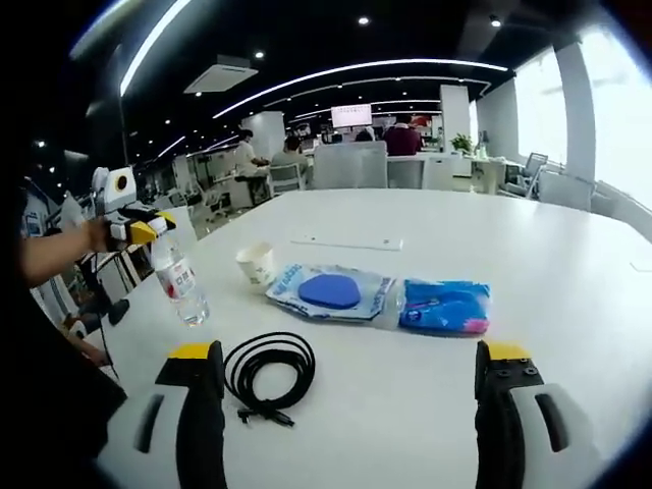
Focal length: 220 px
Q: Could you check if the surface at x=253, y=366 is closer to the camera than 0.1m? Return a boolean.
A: False
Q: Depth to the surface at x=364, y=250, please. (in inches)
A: 20.5in
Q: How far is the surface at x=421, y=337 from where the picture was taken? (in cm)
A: 27.3cm
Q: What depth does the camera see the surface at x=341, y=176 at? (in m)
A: 1.236m
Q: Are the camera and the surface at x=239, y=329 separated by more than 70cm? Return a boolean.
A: False
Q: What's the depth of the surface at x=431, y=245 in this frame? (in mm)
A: 506mm
